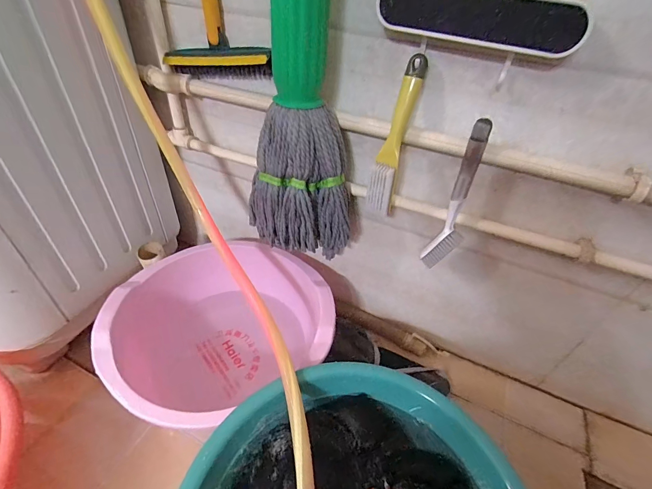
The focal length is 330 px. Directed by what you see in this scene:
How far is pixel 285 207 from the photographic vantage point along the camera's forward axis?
54.6 centimetres

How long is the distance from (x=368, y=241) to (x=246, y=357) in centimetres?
35.8

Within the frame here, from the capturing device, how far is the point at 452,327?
0.749 meters

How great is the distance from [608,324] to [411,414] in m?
0.394

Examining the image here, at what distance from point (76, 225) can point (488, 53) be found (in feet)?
2.229

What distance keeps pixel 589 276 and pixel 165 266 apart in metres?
0.758

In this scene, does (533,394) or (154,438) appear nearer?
(154,438)

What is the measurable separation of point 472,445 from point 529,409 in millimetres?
326

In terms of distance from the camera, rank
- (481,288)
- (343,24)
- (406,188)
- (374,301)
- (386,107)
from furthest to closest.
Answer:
1. (374,301)
2. (481,288)
3. (406,188)
4. (386,107)
5. (343,24)

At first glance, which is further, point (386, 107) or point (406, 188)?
point (406, 188)

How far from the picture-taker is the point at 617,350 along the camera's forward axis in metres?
0.632

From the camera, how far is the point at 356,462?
1.546 feet

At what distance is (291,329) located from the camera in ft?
2.409

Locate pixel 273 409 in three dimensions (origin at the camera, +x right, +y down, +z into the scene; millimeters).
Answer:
(-78, 249, 502)

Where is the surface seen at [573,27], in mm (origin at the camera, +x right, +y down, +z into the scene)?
(255, -223, 344)

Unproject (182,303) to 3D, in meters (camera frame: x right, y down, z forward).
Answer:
(-0.304, 0.126, 0.709)

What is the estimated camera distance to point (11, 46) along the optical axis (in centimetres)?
42.3

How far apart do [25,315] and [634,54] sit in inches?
35.30

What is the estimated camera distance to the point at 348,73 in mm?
497

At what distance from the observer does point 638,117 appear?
391mm

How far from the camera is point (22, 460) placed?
0.543 metres

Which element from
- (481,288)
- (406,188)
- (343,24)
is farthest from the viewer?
(481,288)
